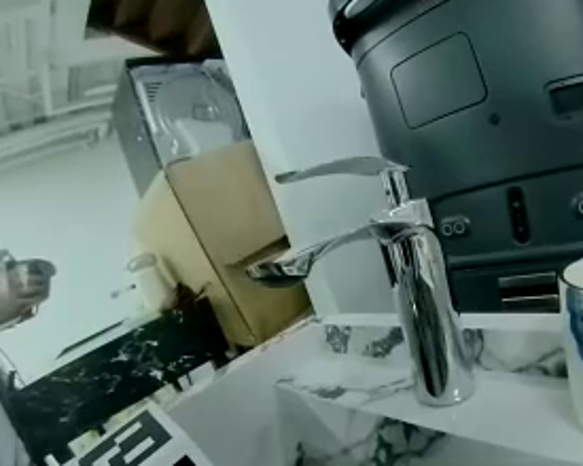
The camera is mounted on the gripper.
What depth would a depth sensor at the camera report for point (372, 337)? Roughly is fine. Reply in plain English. It's 12 inches away.
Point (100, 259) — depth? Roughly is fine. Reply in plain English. Around 114 inches.
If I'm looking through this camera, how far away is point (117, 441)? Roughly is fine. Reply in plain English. Estimated at 6 inches.
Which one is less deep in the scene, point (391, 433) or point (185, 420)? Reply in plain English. It looks like point (391, 433) is nearer.
